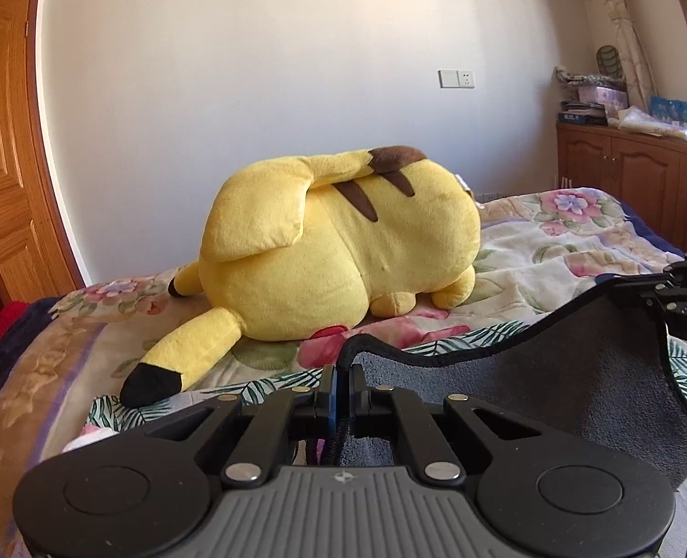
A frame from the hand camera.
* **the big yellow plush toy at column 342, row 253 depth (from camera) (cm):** 37.7
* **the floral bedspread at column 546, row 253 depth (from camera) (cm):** 51.3
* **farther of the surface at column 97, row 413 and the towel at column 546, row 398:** surface at column 97, row 413
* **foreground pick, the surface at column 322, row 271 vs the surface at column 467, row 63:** surface at column 322, row 271
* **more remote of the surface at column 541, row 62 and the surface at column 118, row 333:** surface at column 541, row 62
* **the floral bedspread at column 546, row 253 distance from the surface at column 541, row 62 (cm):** 130.2
